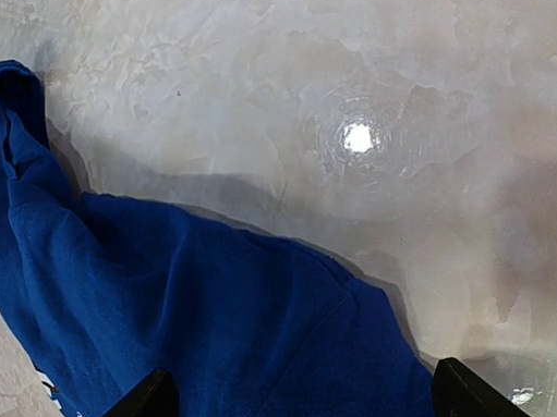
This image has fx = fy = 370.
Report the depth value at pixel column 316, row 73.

Around 14.0 centimeters

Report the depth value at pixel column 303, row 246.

Around 14.5 centimeters

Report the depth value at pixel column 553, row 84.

Around 10.1 centimeters

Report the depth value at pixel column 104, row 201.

Around 17.6 centimeters

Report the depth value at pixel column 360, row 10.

Around 13.0 centimeters

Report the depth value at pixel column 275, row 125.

Around 14.9 centimeters

